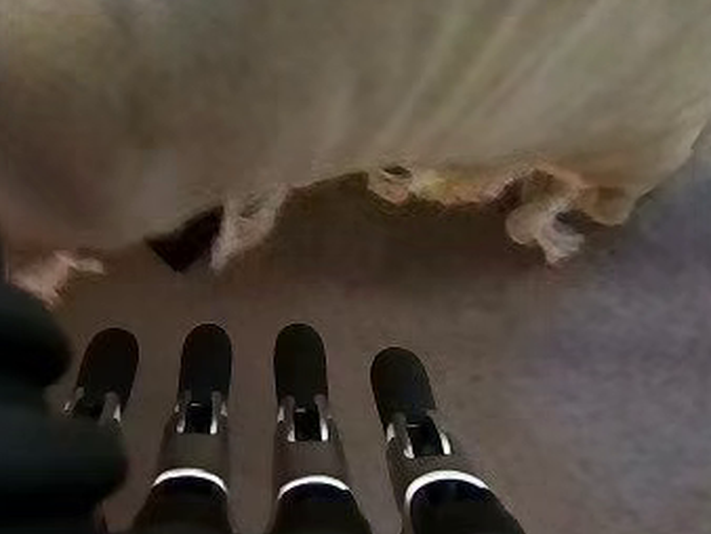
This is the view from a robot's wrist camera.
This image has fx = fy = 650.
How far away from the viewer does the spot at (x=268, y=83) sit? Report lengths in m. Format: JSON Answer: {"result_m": 0.119}
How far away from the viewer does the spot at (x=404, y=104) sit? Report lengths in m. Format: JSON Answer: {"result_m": 0.155}
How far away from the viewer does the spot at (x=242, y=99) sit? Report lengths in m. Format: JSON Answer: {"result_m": 0.117}
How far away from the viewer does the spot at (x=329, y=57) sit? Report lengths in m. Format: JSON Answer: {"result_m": 0.125}
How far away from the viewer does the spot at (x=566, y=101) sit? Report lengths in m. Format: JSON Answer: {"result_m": 0.209}
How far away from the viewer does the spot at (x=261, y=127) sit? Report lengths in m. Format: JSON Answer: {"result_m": 0.127}
